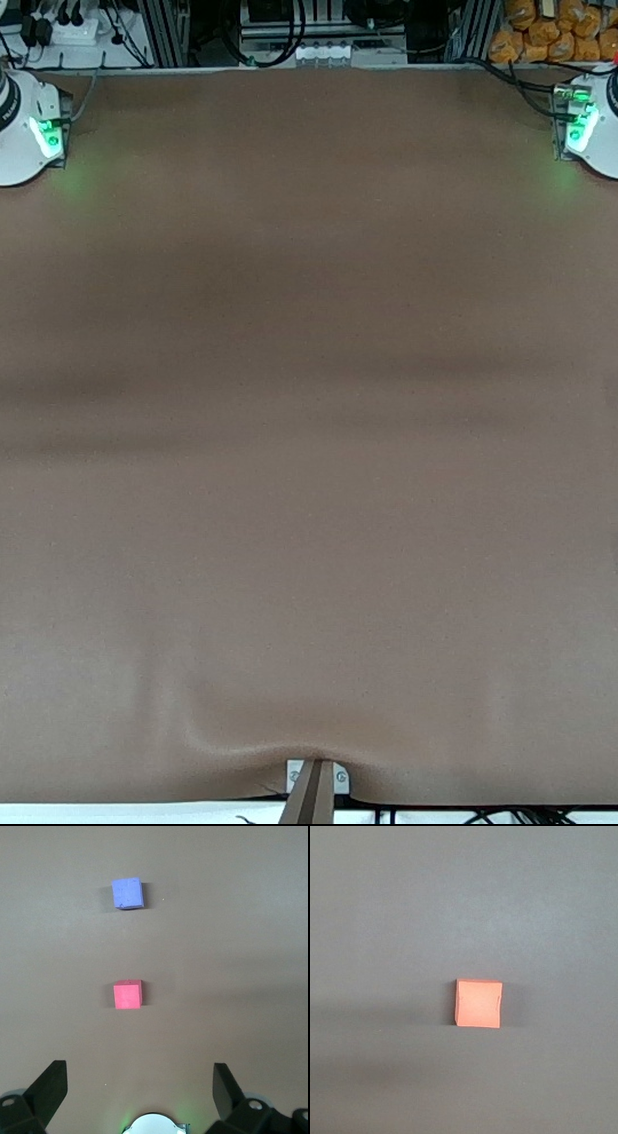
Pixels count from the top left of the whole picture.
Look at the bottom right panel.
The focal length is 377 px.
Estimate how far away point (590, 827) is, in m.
0.515
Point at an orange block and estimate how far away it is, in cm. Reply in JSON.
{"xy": [479, 1003], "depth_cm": 52.7}
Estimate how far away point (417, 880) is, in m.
0.544
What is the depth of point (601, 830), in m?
0.515
